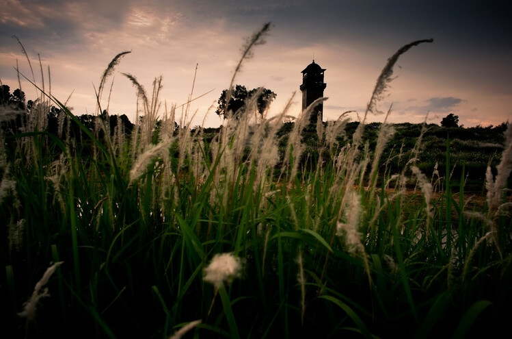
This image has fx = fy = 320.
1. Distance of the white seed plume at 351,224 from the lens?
75.1 cm
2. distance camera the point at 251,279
100.1 cm
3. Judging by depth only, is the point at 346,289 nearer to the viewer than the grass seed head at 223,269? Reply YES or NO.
NO
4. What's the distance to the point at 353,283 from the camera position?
103.5 cm
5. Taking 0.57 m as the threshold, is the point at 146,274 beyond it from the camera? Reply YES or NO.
YES
